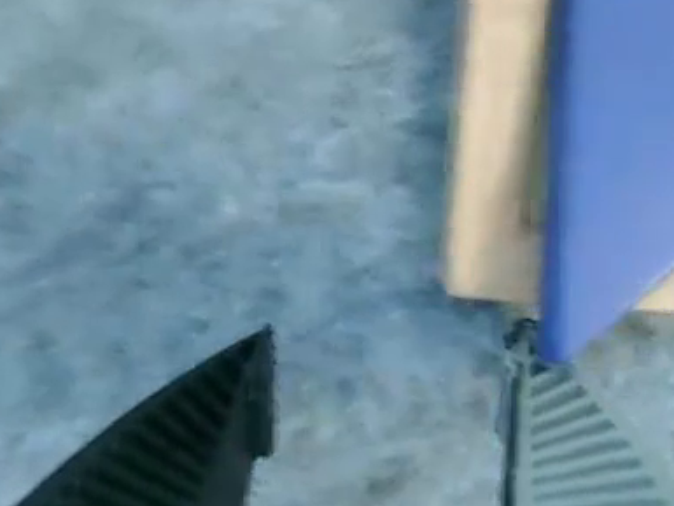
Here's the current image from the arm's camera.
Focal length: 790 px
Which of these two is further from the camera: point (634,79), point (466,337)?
Point (466,337).
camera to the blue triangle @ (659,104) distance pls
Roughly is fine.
Approx. 10 centimeters.
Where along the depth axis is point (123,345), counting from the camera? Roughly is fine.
Approx. 13 centimeters.
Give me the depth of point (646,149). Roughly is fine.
Approx. 10 centimeters.
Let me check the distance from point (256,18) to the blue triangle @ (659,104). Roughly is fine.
Approx. 6 centimeters.
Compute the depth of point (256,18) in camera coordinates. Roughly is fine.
Approx. 11 centimeters.
